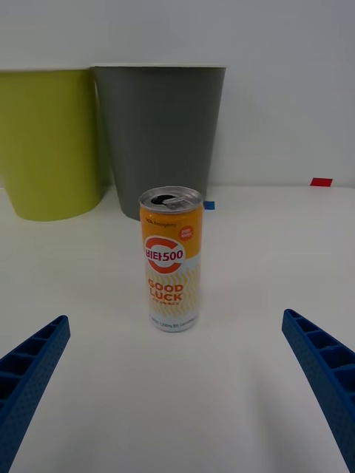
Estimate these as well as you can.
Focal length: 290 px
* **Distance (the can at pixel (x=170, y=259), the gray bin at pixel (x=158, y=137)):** 9 inches.
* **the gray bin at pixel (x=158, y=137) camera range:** 16 inches.
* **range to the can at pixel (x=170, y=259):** 9 inches.
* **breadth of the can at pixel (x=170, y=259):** 2 inches.
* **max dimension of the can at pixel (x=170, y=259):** 5 inches.
